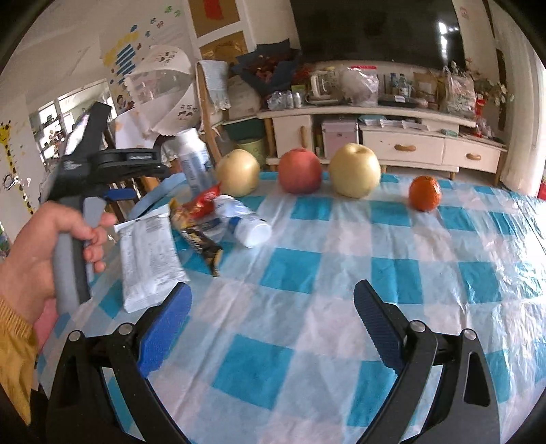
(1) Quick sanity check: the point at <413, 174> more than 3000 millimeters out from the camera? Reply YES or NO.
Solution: NO.
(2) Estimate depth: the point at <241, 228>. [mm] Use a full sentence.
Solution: The range from the camera to the point at <241, 228> is 235 millimeters.
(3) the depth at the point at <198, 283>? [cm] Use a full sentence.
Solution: The depth of the point at <198, 283> is 22.5 centimeters.
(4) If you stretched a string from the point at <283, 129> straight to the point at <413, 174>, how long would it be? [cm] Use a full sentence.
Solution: The straight-line distance between the point at <283, 129> and the point at <413, 174> is 89.6 centimeters.
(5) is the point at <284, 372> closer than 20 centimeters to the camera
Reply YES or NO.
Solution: YES.
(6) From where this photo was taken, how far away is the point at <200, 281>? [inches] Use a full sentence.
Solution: The point at <200, 281> sits 9.0 inches from the camera.
